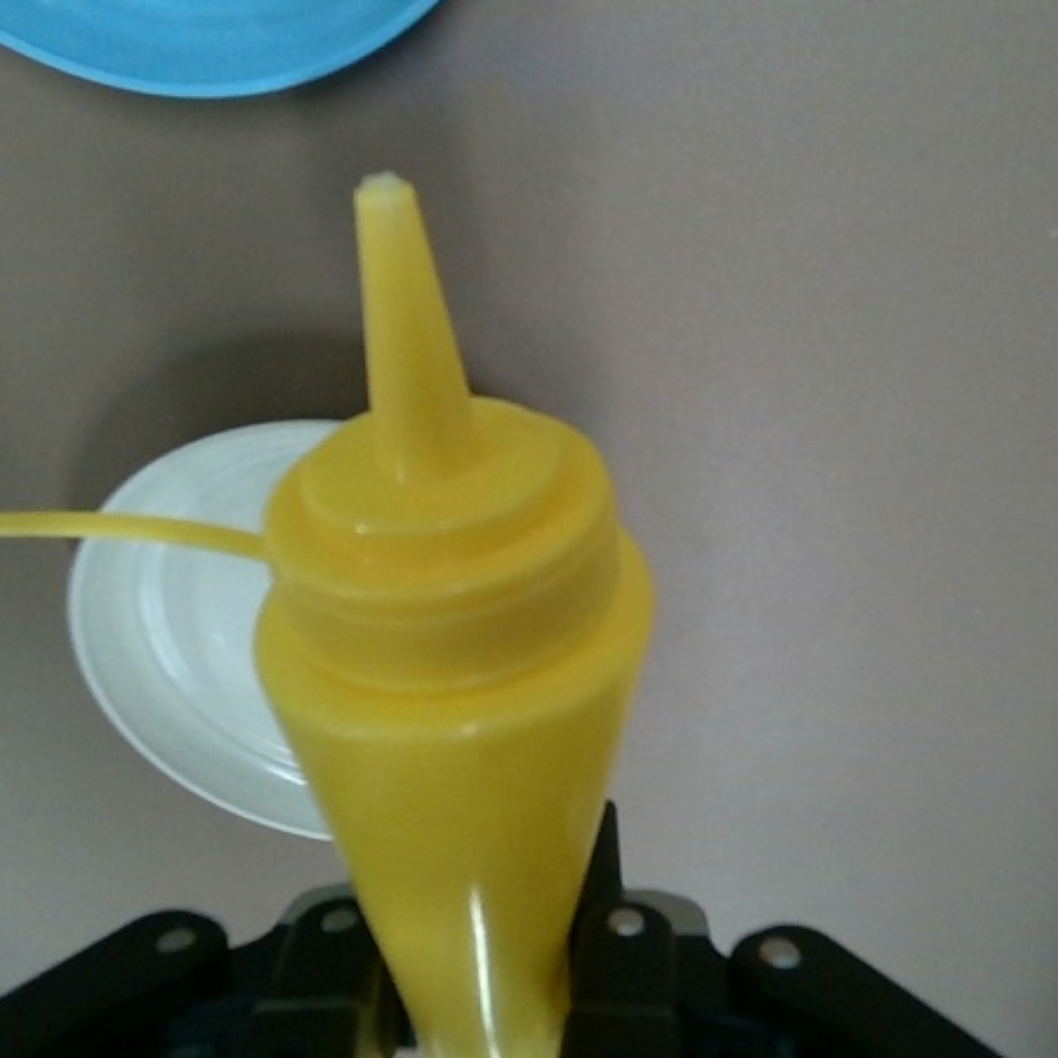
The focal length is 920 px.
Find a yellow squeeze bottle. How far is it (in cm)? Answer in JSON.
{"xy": [451, 635], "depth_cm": 7.9}
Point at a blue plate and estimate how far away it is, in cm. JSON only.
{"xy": [184, 24], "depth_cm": 23.8}
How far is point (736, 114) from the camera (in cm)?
26.2
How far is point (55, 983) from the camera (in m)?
0.103
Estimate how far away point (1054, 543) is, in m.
0.335
